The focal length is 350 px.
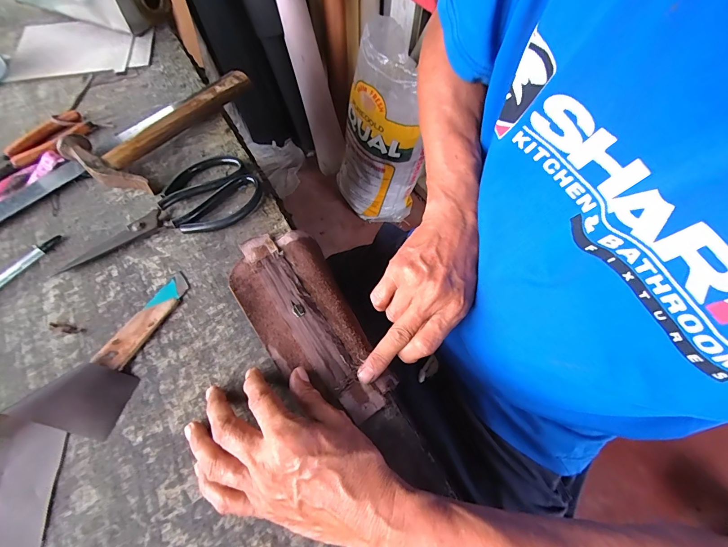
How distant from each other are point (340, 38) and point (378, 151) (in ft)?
2.509

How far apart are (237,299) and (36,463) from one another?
190 millimetres

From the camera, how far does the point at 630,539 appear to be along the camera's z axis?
20.4cm

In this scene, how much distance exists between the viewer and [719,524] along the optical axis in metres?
0.941

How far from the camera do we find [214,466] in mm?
239

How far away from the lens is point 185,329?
1.071ft

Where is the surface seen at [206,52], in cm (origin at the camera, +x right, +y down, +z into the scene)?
(-60.5, -84.4, 134.6)

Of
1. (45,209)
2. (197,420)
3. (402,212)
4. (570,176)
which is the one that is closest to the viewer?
(570,176)

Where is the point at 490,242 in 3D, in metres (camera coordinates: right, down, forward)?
(0.106, -0.026, 0.294)

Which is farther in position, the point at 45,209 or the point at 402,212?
the point at 402,212

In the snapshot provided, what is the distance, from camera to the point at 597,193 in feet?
0.730

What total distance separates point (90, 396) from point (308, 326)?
0.603 ft

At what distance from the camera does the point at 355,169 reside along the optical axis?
1.244 m

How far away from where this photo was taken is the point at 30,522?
25.2 centimetres

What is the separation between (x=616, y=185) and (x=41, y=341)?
476 mm

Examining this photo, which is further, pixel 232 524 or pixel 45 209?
pixel 45 209

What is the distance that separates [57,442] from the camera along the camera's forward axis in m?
0.276

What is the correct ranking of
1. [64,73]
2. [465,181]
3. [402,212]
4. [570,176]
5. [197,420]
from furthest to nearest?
[402,212]
[64,73]
[465,181]
[197,420]
[570,176]

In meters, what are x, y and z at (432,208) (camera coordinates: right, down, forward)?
(0.063, -0.061, 0.325)

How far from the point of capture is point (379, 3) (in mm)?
1551

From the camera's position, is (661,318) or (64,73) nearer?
(661,318)

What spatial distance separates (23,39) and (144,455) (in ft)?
2.407

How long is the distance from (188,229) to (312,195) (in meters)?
1.143
